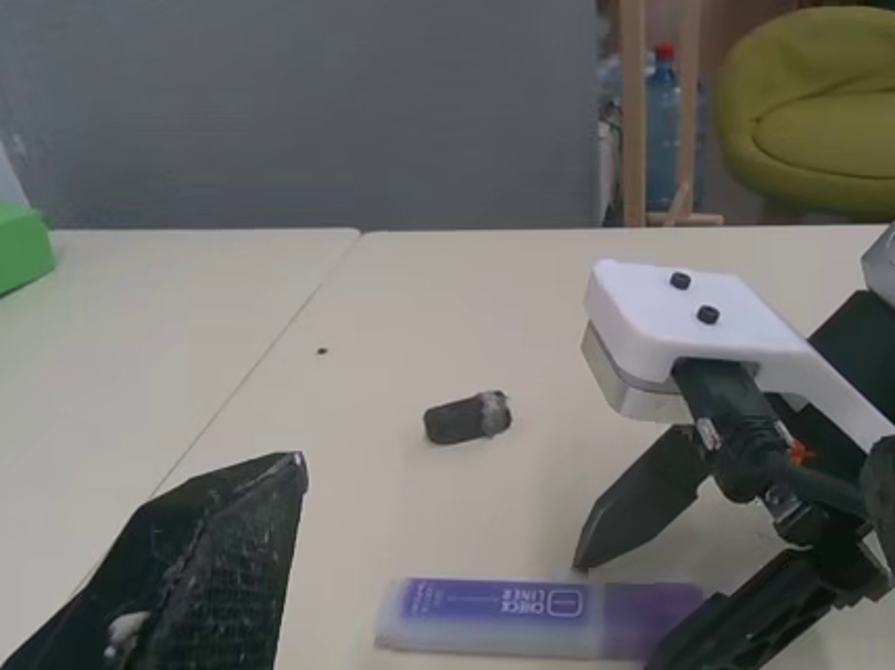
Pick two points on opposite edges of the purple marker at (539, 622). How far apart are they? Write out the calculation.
True size ≈ 2.6 cm
Edge pixels: (539, 655), (540, 582)
Apparent size = sqrt((540 - 539)^2 + (655 - 582)^2) = 73 px
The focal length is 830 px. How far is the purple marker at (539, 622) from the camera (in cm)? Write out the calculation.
Distance = focal length * true size / apparent size = 830 * 2.6 / 73 = 29.6 cm
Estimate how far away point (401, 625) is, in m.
0.286
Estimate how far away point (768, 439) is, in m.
0.178
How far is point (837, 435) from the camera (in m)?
0.212
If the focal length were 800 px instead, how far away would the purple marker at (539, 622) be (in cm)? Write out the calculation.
Distance = focal length * true size / apparent size = 800 * 2.6 / 73 = 28.5 cm
